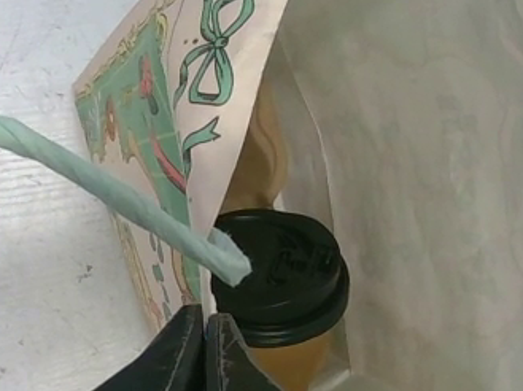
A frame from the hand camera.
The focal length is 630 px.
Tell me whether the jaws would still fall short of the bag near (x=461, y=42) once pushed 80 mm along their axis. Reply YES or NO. YES.
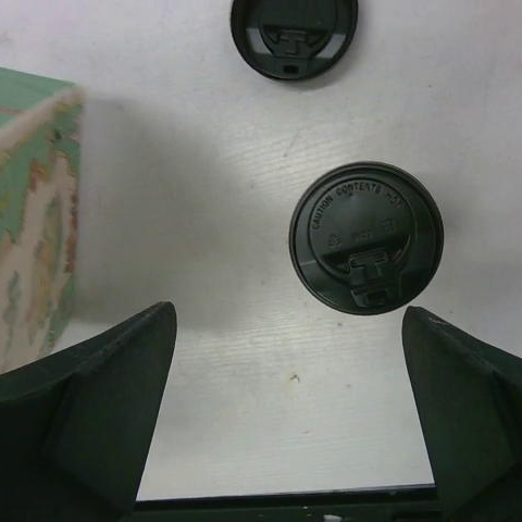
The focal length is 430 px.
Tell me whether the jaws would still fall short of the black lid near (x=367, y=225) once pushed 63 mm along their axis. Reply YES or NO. YES.
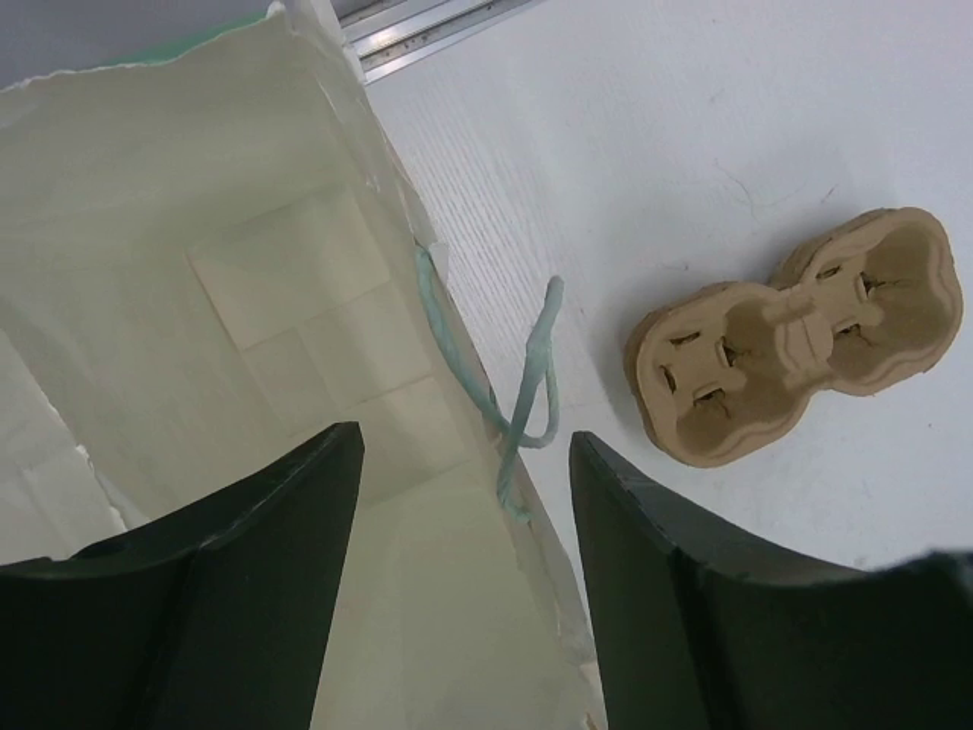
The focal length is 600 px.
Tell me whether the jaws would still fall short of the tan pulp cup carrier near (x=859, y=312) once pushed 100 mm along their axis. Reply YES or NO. YES.
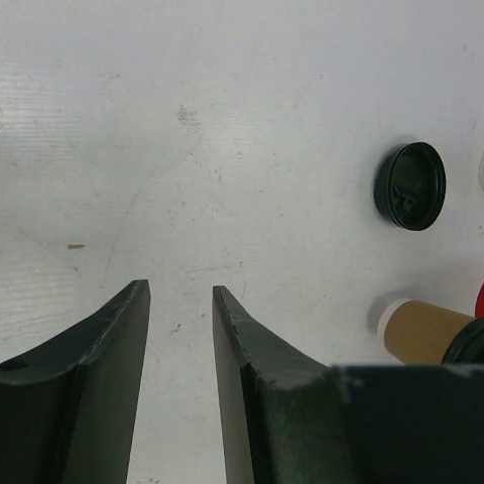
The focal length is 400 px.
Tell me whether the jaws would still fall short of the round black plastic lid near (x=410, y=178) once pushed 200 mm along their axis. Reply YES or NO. YES.
